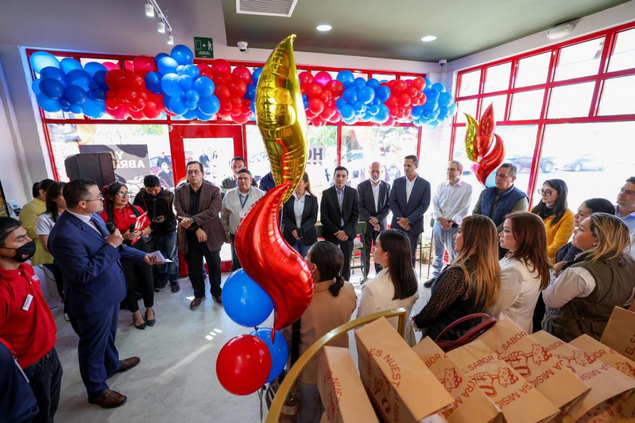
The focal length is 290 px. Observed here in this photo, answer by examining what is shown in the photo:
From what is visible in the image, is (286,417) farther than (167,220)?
No

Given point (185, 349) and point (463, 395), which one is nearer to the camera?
point (463, 395)

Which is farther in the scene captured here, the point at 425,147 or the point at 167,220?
the point at 425,147

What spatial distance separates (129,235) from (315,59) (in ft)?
11.8

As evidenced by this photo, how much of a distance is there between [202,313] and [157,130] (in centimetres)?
242

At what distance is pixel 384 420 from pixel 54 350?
1818 millimetres

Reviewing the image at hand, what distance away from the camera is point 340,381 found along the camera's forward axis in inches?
27.8

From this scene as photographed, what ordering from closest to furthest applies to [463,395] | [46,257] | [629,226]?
[463,395], [629,226], [46,257]

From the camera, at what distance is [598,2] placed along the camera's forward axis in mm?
2965

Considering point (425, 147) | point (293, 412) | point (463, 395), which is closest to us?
point (463, 395)

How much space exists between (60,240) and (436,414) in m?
2.01

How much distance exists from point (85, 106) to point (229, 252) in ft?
7.94

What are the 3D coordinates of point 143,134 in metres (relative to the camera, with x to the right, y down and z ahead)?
(-2.27, -1.00, 3.81)

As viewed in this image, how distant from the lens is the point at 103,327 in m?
1.93

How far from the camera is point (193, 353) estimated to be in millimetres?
2547

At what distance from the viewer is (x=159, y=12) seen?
293 centimetres

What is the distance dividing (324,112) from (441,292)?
2.87 m

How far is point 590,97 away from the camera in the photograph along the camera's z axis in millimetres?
3445

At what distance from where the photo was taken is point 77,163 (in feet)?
10.3

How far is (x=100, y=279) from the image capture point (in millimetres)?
1855

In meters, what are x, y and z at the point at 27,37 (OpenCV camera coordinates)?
(-3.13, -1.88, 3.15)

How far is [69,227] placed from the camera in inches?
66.2

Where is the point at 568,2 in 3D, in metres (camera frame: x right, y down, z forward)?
(2.55, -2.12, 2.96)
